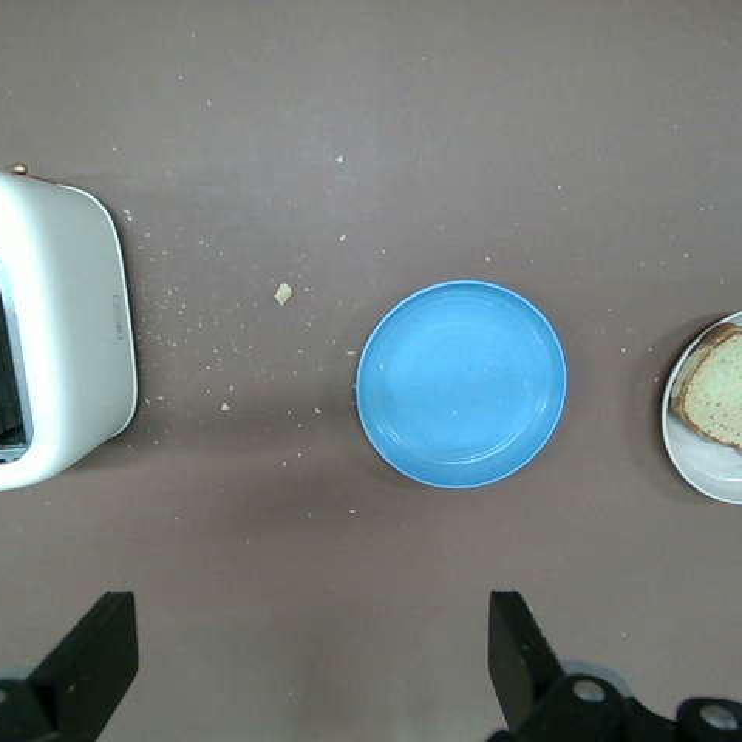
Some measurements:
Operator: How far must you still advance to be level with the toaster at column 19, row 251? I need it in metres. Roughly is fine.
Robot: Only counting the approach direction, the toaster is forward of the fingertip plane by 0.24 m.
Operator: how far in front of the tool tip is the blue plate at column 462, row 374, along the approach
I need it in metres. Roughly is fine.
Robot: The remaining forward travel before the fingers are even with the blue plate is 0.42 m.
Operator: gripper has to go left to reach the blue plate?
Robot: No.
Operator: Up-down offset from the TCP line to the blue plate, per the wrist camera? I need it in metres. Roughly is fine.
Robot: In the wrist camera image, the vertical offset of the blue plate from the gripper's pointing line is 0.03 m up.
Operator: Based on the hand-eye camera, up or down to aim at the toaster?
Robot: Judging by the wrist camera, the tool tip reaches alignment with the toaster by moving up.
Operator: Horizontally speaking, is the toaster right of the tool tip?
Robot: No.
